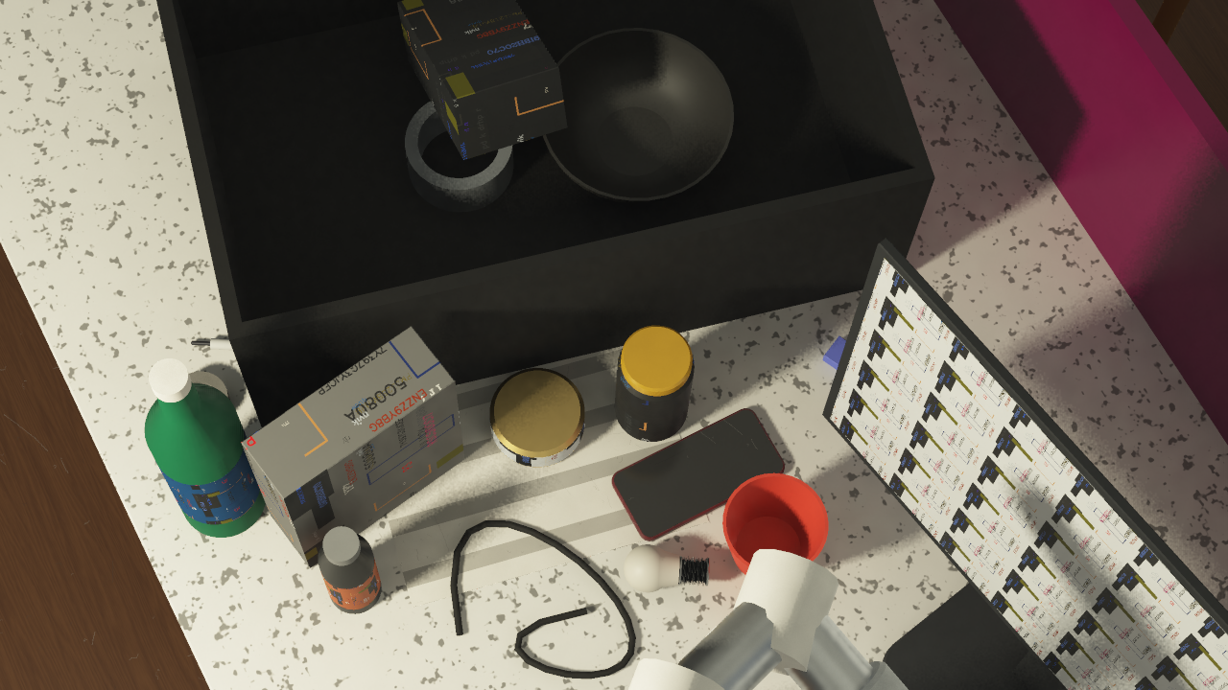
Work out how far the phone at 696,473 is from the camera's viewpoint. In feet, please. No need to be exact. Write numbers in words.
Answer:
six feet
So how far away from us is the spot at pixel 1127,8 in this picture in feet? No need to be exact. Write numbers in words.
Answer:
six feet
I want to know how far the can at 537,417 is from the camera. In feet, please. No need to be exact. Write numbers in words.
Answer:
six feet
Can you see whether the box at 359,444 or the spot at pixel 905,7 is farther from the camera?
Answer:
the spot at pixel 905,7
